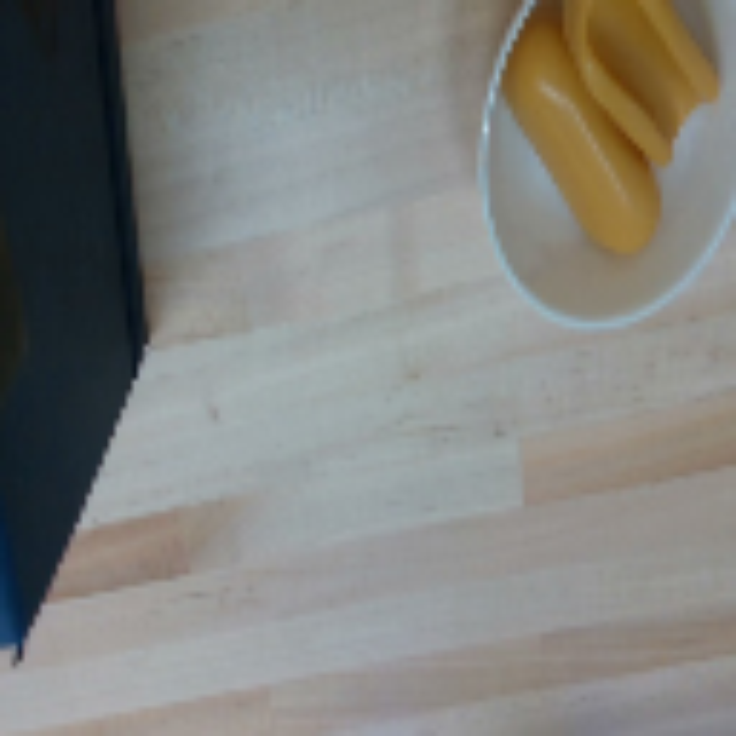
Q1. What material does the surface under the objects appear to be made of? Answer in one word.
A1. Wood

Q2. From the camera, how far is the wooden table at pixel (405, 462)?
A2. Roughly 39.2 cm

Q3. depth check: the point at pixel (54, 319) beyond the white bowl at pixel (543, 227)?
A3. No

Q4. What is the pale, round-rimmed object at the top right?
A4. It is a white bowl.

Q5. hey which is further back, pixel (244, 60) or pixel (370, 606)
A5. Pixel (370, 606)

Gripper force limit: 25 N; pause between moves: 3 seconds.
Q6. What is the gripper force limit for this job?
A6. 25 N

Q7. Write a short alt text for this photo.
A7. A white bowl holding smooth yellow-orange objects sits on a pale wooden surface, with a dark object at the left edge.

